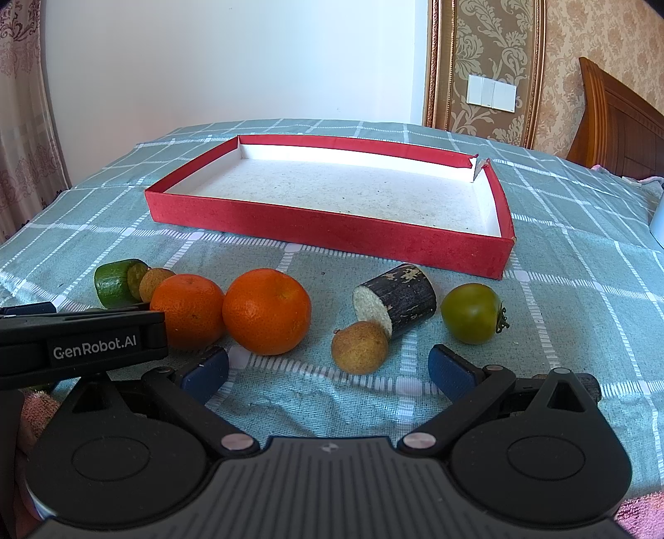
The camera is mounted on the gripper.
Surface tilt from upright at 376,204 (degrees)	88°
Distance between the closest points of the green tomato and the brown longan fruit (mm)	39 mm
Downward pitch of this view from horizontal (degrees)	39°
